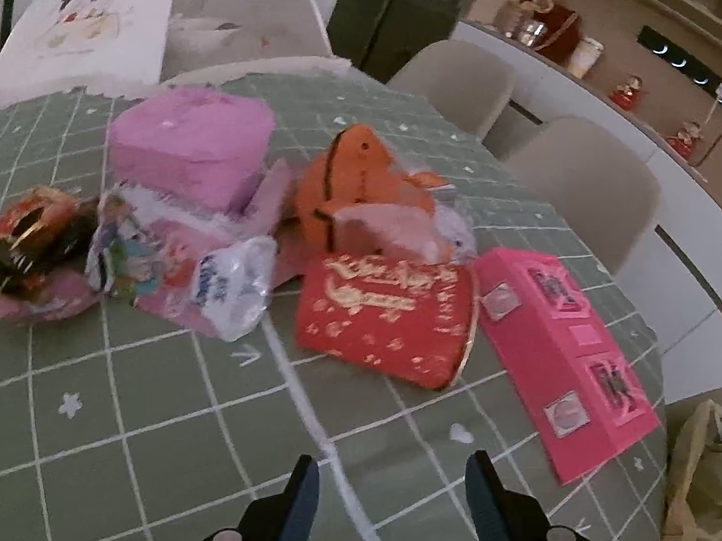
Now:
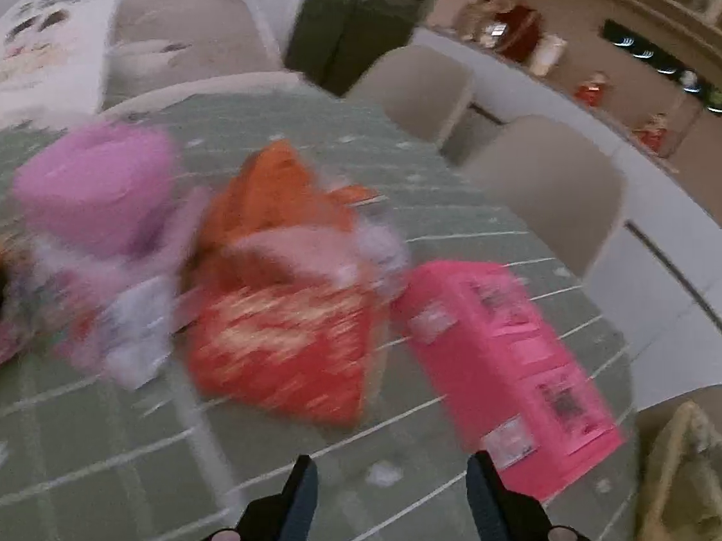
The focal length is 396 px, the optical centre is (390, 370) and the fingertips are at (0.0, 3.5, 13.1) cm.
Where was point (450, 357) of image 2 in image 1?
[515, 334]
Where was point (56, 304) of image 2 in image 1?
[148, 255]
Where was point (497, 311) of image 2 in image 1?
[555, 297]
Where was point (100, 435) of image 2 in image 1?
[191, 385]
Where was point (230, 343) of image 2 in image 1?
[337, 303]
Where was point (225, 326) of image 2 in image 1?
[331, 288]
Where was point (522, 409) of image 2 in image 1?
[579, 384]
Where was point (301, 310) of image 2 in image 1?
[401, 279]
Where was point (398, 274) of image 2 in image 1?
[469, 257]
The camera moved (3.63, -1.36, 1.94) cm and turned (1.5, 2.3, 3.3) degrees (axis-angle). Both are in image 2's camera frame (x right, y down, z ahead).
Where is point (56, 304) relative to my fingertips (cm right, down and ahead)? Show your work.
In image 1: (148, 255)
Lens distortion: too large to triangulate
Estimated depth ≈ 14.8 cm
Right of the camera ≈ -17.3 cm
Down from the camera ≈ -3.4 cm
From the fingertips = (right, down, depth) − fingertips = (-17.3, -3.4, 14.8) − (0.0, 3.5, 13.1) = (-17.3, -6.9, 1.7) cm
Between the fingers? no
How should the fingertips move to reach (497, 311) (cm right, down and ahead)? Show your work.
In image 1: (555, 297)
Lens distortion: too large to triangulate
Estimated depth ≈ 26.0 cm
Right of the camera ≈ 7.3 cm
Down from the camera ≈ -4.0 cm
From the fingertips = (right, down, depth) − fingertips = (7.3, -4.0, 26.0) − (0.0, 3.5, 13.1) = (7.3, -7.5, 12.9) cm
Between the fingers? no
